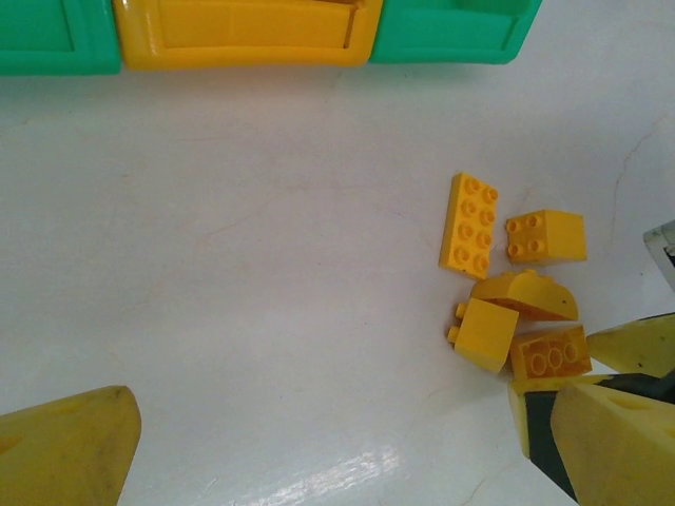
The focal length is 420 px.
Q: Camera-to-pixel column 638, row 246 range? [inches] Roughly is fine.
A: 14
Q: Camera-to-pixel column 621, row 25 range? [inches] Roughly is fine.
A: 16
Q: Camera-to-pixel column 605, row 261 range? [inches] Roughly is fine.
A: 13
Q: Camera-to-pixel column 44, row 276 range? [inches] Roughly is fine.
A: 7
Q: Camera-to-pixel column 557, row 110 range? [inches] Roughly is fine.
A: 13
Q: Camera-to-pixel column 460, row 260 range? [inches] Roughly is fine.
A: 10
